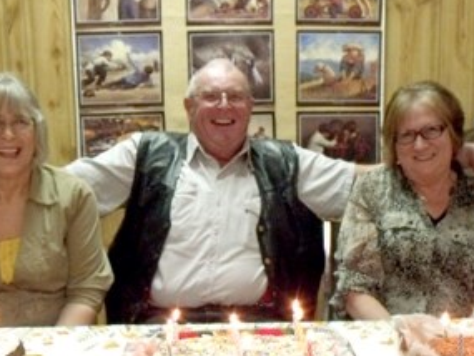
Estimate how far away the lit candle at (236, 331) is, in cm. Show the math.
Edge pixels: (236, 312), (236, 347)
True span: about 5.9 cm
Apparent span = 347 - 312 = 35 px
Focal length: about 790 px
Distance from the camera = focal length * true span / apparent span = 790 * 5.9 / 35 = 133.2 cm
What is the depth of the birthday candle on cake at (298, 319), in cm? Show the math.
Edge pixels: (296, 298), (300, 341)
True span: about 7.5 cm
Apparent span = sqrt((300 - 296)^2 + (341 - 298)^2) = 43 px
Distance from the camera = focal length * true span / apparent span = 790 * 7.5 / 43 = 137.8 cm
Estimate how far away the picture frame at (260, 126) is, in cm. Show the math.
Edge pixels: (261, 112), (261, 137)
True span: about 10.0 cm
Apparent span = 137 - 112 = 25 px
Distance from the camera = focal length * true span / apparent span = 790 * 10.0 / 25 = 316.0 cm
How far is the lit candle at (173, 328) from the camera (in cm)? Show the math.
Edge pixels: (177, 307), (171, 345)
True span: about 6.4 cm
Apparent span = sqrt((177 - 171)^2 + (345 - 307)^2) = 38 px
Distance from the camera = focal length * true span / apparent span = 790 * 6.4 / 38 = 133.1 cm
